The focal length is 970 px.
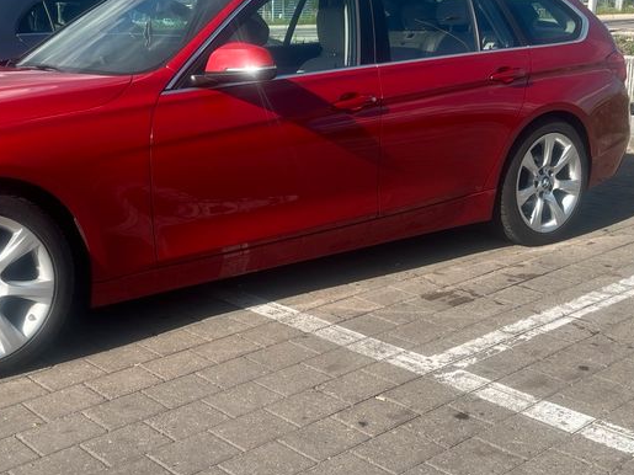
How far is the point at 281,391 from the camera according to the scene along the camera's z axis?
3763mm

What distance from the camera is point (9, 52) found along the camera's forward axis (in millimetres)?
8420

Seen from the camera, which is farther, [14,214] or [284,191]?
[284,191]

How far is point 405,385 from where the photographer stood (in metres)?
3.85

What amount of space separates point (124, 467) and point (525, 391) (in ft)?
5.17

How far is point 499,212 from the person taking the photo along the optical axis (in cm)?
578

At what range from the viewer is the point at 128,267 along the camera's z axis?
405 cm

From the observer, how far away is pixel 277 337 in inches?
170

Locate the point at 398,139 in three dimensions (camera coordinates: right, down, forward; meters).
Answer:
(0.41, -0.50, 4.96)

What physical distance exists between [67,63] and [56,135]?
0.92 metres

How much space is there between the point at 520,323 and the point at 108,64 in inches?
88.0

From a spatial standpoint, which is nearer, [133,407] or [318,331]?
[133,407]

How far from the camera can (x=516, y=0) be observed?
19.0ft

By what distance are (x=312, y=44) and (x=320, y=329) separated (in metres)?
1.42

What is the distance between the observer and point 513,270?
5.46 metres

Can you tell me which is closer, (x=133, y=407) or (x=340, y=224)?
(x=133, y=407)

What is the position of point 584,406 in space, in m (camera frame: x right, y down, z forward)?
(0.98, 0.62, 3.73)

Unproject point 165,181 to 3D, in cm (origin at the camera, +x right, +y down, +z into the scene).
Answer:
(-64, -24, 406)

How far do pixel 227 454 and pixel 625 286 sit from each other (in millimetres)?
2748

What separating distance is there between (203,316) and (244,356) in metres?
0.53

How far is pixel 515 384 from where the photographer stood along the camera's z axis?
3902 mm
